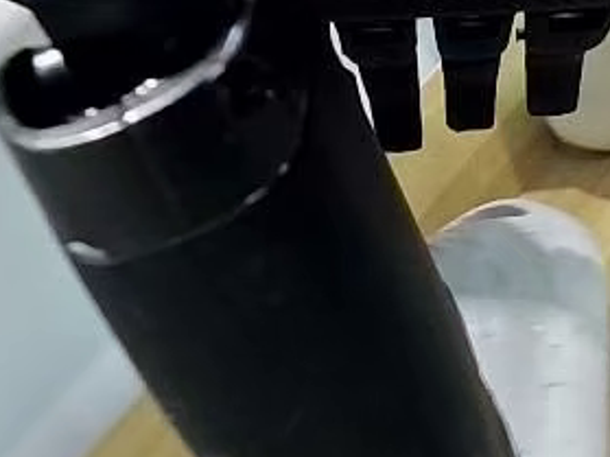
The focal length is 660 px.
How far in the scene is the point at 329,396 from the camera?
0.074 m

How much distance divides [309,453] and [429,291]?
2.3cm

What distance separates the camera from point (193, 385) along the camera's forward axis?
0.073m

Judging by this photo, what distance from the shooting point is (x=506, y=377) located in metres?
0.158

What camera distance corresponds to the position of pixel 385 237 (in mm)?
73

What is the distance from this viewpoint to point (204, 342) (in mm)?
69

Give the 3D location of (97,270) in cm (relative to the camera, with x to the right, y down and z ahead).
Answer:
(-2.0, 0.4, 6.6)

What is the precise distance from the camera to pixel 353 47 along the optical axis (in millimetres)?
109

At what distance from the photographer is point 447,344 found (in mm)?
83

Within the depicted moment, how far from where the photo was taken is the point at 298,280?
0.219 feet

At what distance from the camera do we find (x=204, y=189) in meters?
0.060

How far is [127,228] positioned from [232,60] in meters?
0.018

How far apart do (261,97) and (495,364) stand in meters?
0.124

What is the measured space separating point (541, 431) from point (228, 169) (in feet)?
0.385

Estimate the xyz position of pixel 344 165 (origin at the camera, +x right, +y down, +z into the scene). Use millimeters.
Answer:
(4, -7, 67)

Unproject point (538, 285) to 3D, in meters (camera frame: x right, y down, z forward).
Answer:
(0.063, 0.015, 0.173)
